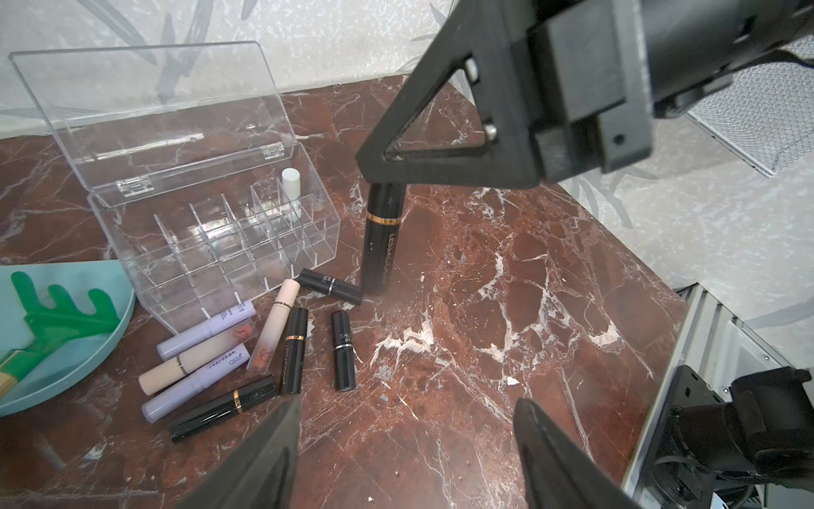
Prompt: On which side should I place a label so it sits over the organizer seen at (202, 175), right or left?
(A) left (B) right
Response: A

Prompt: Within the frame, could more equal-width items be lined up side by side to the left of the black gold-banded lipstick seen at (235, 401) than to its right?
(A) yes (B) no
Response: B

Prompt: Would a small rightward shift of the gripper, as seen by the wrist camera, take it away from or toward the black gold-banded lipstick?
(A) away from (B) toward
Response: A

